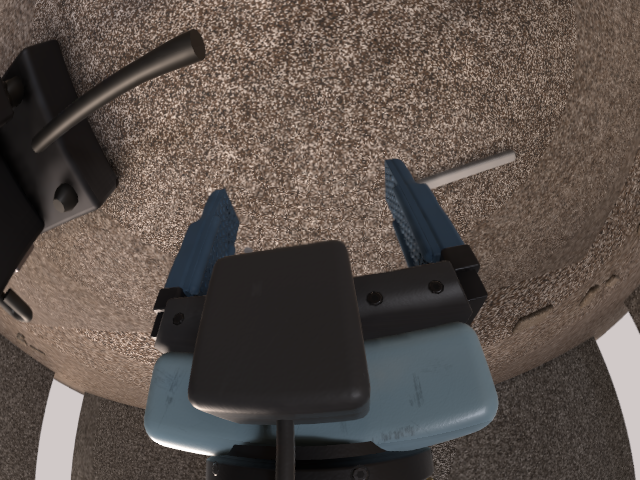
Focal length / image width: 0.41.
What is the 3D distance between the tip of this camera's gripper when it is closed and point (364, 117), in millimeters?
99

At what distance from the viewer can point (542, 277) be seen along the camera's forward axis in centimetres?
44.8

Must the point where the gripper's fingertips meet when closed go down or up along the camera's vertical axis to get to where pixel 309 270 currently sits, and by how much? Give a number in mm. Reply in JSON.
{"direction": "down", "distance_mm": 35}

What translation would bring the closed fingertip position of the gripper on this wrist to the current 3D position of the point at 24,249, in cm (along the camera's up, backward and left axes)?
(-3.9, 0.6, 30.3)

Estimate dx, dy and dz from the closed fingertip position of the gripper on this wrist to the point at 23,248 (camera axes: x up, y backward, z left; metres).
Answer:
(-0.038, 0.007, 0.303)

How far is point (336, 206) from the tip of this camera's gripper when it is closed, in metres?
0.114

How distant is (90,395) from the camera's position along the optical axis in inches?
69.57

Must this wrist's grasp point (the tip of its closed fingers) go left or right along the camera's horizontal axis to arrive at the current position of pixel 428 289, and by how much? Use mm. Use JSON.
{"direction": "right", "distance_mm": 38}

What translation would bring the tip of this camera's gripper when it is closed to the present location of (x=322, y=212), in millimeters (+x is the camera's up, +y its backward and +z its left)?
(0, -116, -11)

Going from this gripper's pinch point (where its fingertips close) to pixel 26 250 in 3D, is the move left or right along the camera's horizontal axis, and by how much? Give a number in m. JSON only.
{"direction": "left", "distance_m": 0.304}

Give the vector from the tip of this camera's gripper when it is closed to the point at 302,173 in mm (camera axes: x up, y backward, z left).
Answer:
(33, -83, 8)

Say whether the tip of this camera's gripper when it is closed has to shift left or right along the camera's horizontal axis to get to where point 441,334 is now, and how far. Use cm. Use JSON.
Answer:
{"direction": "right", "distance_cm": 3.8}

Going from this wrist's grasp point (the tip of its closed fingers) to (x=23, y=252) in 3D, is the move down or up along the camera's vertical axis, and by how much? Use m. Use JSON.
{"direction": "down", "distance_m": 0.042}

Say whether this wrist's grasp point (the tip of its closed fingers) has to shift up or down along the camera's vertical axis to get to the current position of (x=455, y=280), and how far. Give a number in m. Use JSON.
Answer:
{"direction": "down", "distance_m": 0.040}

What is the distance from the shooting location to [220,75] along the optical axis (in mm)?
168

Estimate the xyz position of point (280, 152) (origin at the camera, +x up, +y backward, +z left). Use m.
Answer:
(0.077, -0.222, 0.035)

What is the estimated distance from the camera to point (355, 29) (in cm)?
15.1
